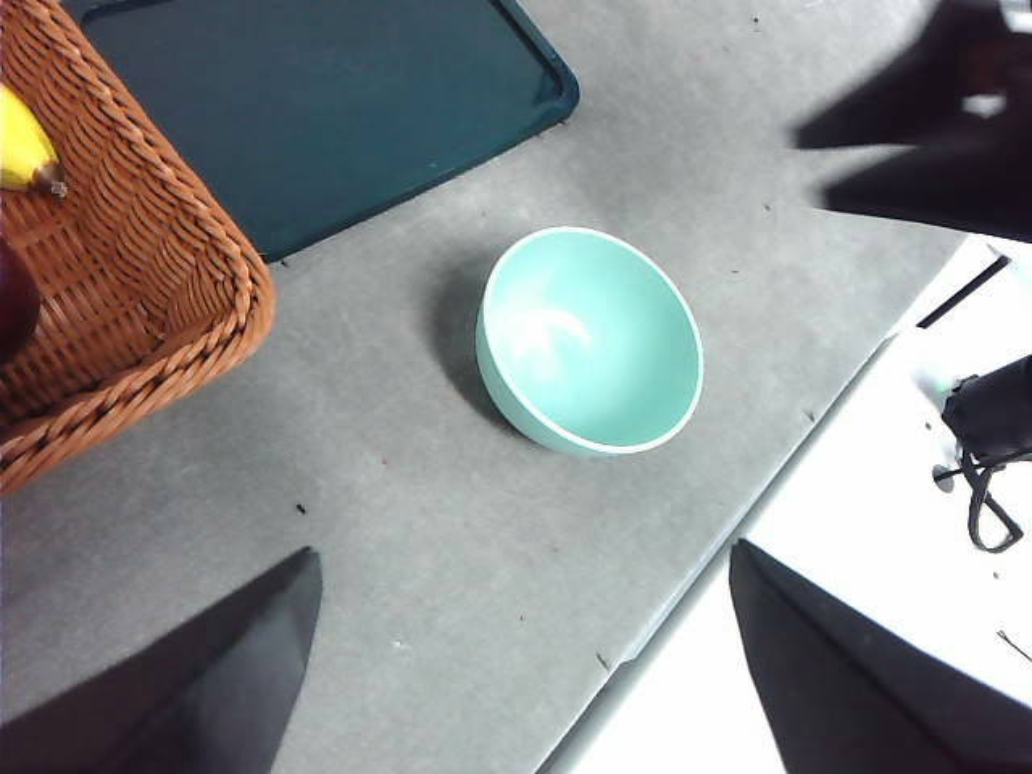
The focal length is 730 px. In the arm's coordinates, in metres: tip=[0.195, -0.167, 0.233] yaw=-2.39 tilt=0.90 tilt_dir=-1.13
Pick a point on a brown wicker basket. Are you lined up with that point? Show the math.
Brown wicker basket: pixel (158, 297)
Going straight down, the gripper lands at: (346, 689)
Error right in the image ≈ -0.100 m
Error up in the image ≈ 0.148 m
Image right, in the arm's axes = (cos(yaw), sin(yaw)) = (cos(-2.39), sin(-2.39)) = (-0.731, -0.683)
Image up, in the arm's axes = (-sin(yaw), cos(yaw)) = (0.683, -0.731)
Move = error right * image right + error up * image up = -0.100 * (-0.731, -0.683) + 0.148 * (0.683, -0.731) = (0.174, -0.040) m
New position = tip + move = (0.195, -0.167) + (0.174, -0.040) = (0.369, -0.207) m
Length of the move = sqrt(0.174^2 + (-0.040)^2) = 0.179 m
Lined up (within 0.02 m)? 0.179 >= 0.02, so no
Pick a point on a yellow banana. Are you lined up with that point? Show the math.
Yellow banana: pixel (29, 168)
Going straight down, the gripper lands at: (346, 689)
Error right in the image ≈ -0.149 m
Error up in the image ≈ 0.176 m
Image right, in the arm's axes = (cos(yaw), sin(yaw)) = (cos(-2.39), sin(-2.39)) = (-0.731, -0.683)
Image up, in the arm's axes = (-sin(yaw), cos(yaw)) = (0.683, -0.731)
Move = error right * image right + error up * image up = -0.149 * (-0.731, -0.683) + 0.176 * (0.683, -0.731) = (0.229, -0.027) m
New position = tip + move = (0.195, -0.167) + (0.229, -0.027) = (0.424, -0.194) m
Length of the move = sqrt(0.229^2 + (-0.027)^2) = 0.231 m
Lined up (within 0.02 m)? 0.231 >= 0.02, so no
